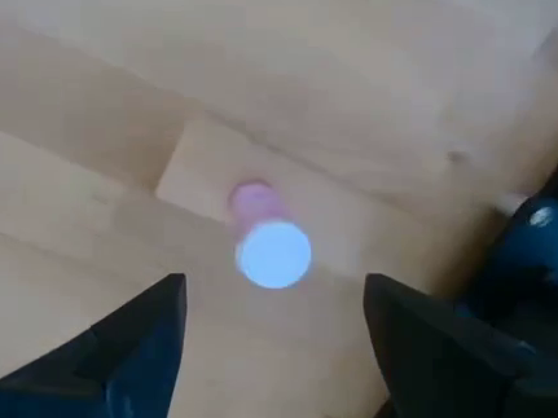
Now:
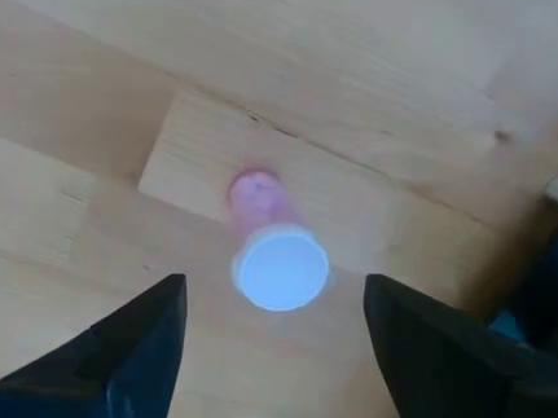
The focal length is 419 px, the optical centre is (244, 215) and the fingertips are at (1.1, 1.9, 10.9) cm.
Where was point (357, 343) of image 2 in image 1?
[341, 333]
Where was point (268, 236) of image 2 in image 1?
[265, 227]
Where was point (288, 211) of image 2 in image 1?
[281, 212]
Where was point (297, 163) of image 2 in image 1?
[288, 176]
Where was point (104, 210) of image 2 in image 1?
[127, 213]
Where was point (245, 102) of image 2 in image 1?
[245, 125]
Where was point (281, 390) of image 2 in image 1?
[273, 376]
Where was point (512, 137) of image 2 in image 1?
[462, 158]
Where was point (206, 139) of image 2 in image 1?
[213, 154]
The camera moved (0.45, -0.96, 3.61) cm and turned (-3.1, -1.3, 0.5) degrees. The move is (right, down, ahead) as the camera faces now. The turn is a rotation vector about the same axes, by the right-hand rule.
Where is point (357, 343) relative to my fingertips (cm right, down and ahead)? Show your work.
In image 1: (341, 333)
Lens distortion: small
With the camera's turn undone = (341, 333) rotated by (3.1, 1.3, -0.5) degrees = (351, 309)
Shift in y = 309 - 343 = -34 px
Pixels from centre = 309 - 215 = 94 px
Depth = (focal length × move down - pixels from centre × move ahead) / shift = (419 × (-0.96) - 94 × 3.61) / (-34) = (-402.24 - 339.34) / (-34) = -741.58 / (-34) = 21.8 cm
Right of the camera = (x - centre x) × depth / focal length = (357 - 244) × 21.8 / 419 = 5.9 cm
Down from the camera = (y - centre y) × depth / focal length = (343 - 215) × 21.8 / 419 = 6.7 cm
From the fingertips = (right, down, depth) - fingertips = (5.9, 6.7, 21.8) - (1.1, 1.9, 10.9) = (4.8, 4.8, 10.9) cm
Would closing now pinch that exact spot? no
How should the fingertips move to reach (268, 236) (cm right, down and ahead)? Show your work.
In image 1: (265, 227)
Lens distortion: small
With the camera's turn undone = (265, 227) rotated by (3.1, 1.3, -0.5) degrees = (275, 204)
Shift in y = 204 - 236 = -32 px
Pixels from centre = 204 - 215 = -11 px
Depth = (focal length × move down - pixels from centre × move ahead) / shift = (419 × (-0.96) - (-11) × 3.61) / (-32) = (-402.24 - (-39.71)) / (-32) = -362.53 / (-32) = 11.3 cm
Right of the camera = (x - centre x) × depth / focal length = (268 - 244) × 11.3 / 419 = 0.6 cm
Down from the camera = (y - centre y) × depth / focal length = (236 - 215) × 11.3 / 419 = 0.6 cm
From the fingertips = (right, down, depth) - fingertips = (0.6, 0.6, 11.3) - (1.1, 1.9, 10.9) = (-0.5, -1.3, 0.4) cm
Would closing now pinch that exact spot? maybe
